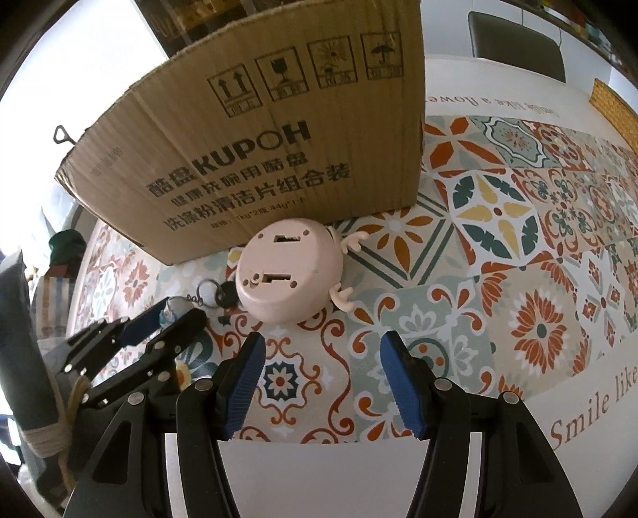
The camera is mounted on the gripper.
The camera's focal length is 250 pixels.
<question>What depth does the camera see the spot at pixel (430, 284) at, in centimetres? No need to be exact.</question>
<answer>15 centimetres</answer>
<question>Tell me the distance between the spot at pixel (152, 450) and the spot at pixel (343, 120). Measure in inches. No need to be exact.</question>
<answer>6 inches</answer>
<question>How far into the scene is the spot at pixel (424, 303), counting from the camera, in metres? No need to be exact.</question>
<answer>0.15 metres</answer>
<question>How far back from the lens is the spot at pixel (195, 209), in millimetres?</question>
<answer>146 millimetres</answer>
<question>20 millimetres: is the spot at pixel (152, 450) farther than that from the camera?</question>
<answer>yes</answer>
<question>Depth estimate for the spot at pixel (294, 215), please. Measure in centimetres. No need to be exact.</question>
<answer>17 centimetres</answer>
